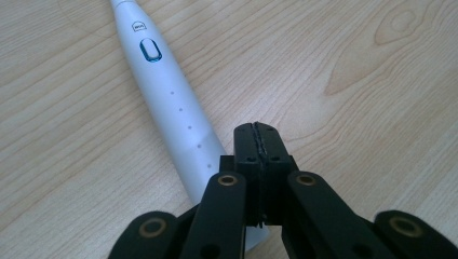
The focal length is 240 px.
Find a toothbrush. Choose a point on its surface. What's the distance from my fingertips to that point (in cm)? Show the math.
Where the fingertips would meet: at (249, 145), depth ≈ 11.4 cm
Toothbrush: at (192, 144), depth ≈ 11.3 cm
Forward = object depth − fingertip depth = 11.3 − 11.4 = -0.1 cm
Right of the fingertips ≈ -2.7 cm
Down from the fingertips ≈ -0.1 cm
Distance = √(forward² + right² + down²) = √((-0.1)² + (-2.7)² + (-0.1)²) = 2.7 cm
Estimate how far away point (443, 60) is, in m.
0.157
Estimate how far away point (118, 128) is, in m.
0.131
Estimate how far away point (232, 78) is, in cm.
14.6
